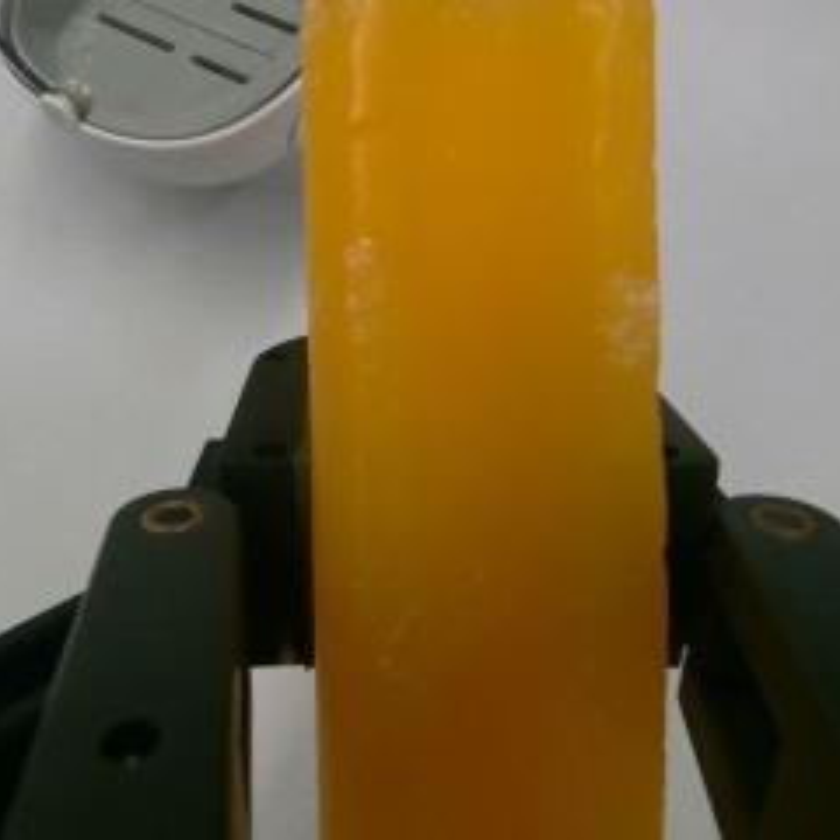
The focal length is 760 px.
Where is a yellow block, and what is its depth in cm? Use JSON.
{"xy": [491, 593], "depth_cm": 7.3}
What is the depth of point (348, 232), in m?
0.072
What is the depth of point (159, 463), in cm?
20.1
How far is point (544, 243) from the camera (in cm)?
7.2
